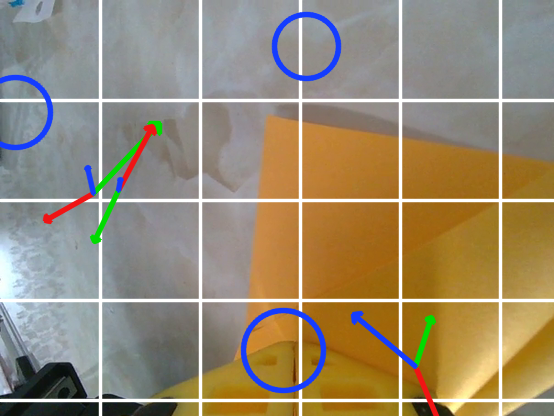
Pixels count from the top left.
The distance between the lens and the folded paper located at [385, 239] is 3 inches.
